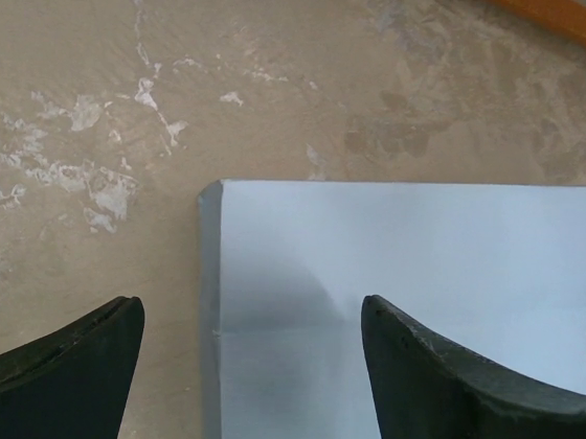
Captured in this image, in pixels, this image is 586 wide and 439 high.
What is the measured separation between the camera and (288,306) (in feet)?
0.565

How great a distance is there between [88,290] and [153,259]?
3.9cm

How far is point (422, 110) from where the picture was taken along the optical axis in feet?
0.986

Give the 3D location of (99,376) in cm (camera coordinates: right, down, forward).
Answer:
(-4.8, 3.9, 10.8)

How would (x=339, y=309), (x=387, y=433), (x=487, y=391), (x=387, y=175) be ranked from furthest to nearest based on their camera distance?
(x=387, y=175) > (x=339, y=309) > (x=387, y=433) > (x=487, y=391)

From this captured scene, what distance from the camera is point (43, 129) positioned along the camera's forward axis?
23.7cm

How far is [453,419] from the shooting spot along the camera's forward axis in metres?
0.076

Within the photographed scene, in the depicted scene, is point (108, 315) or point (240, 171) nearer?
point (108, 315)

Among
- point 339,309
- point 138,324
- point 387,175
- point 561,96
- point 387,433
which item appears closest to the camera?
point 387,433

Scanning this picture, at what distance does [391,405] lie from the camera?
11.2 cm

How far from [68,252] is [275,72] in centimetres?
15.8

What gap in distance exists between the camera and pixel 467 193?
0.191 m

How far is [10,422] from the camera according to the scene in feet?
0.231

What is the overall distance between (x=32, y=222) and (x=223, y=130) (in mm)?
117

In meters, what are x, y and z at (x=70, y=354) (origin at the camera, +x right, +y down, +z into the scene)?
(-0.047, 0.029, 0.092)

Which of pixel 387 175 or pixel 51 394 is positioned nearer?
pixel 51 394

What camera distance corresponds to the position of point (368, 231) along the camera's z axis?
0.181 meters

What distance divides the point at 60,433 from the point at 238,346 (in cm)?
8.4

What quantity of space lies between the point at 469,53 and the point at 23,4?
272 millimetres

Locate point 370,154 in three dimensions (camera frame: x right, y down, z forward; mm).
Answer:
(49, -41, 291)

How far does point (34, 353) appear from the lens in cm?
8.9

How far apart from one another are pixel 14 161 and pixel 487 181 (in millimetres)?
294

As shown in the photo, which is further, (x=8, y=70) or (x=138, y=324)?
(x=8, y=70)
